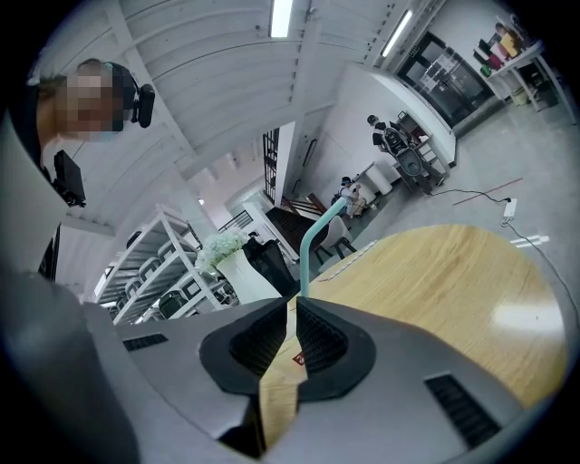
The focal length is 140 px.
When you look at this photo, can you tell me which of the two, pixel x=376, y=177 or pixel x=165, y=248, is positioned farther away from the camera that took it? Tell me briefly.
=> Pixel x=376, y=177.
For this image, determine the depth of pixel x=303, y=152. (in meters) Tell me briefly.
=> Looks like 4.23 m.
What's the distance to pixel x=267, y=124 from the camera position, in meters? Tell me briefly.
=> Roughly 2.05 m from the viewpoint.
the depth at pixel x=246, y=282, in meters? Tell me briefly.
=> Depth: 0.30 m.
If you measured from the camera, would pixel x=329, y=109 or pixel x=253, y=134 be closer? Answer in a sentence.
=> The closer one is pixel x=253, y=134.
